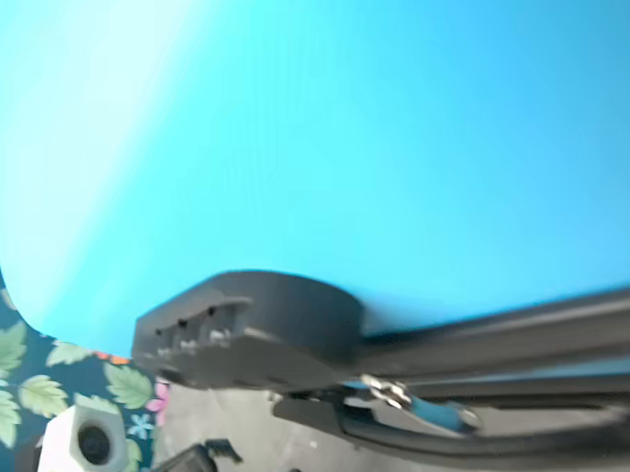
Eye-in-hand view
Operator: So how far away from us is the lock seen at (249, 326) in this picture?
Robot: 6.9 cm.
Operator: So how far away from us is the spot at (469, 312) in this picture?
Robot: 7.2 cm.
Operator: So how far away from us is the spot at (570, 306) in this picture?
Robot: 6.5 cm.
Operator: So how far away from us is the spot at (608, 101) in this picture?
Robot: 4.6 cm.
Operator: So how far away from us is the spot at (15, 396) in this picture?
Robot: 59.5 cm.
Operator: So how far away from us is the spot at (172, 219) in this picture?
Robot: 7.1 cm.
